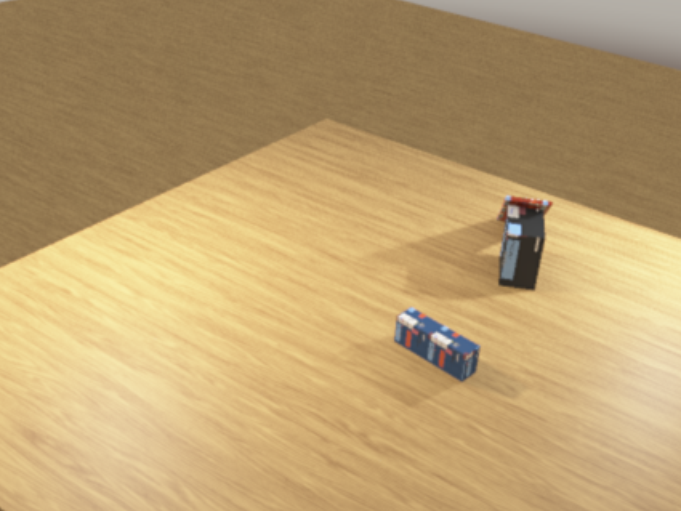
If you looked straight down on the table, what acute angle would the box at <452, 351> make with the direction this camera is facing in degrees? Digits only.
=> 48
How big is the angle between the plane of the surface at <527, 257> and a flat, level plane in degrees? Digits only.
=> 90
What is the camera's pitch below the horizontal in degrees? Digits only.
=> 31
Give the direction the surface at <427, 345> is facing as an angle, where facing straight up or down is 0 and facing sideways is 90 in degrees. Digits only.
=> 89
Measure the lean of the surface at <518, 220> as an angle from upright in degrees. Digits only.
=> 90
